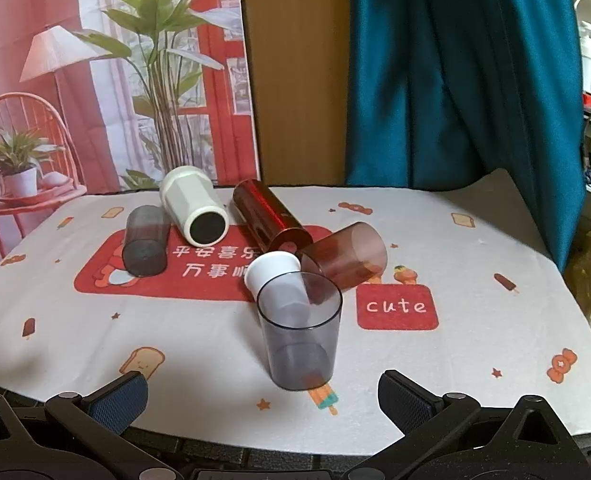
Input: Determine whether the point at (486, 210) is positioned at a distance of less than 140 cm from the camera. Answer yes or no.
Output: yes
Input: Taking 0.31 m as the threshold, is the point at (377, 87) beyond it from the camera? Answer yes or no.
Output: yes
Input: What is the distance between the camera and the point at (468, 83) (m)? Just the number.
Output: 0.448
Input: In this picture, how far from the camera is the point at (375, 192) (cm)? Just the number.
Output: 63.7
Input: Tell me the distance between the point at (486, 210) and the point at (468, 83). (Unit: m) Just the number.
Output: 0.230
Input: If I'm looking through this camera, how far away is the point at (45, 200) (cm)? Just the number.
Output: 84.9
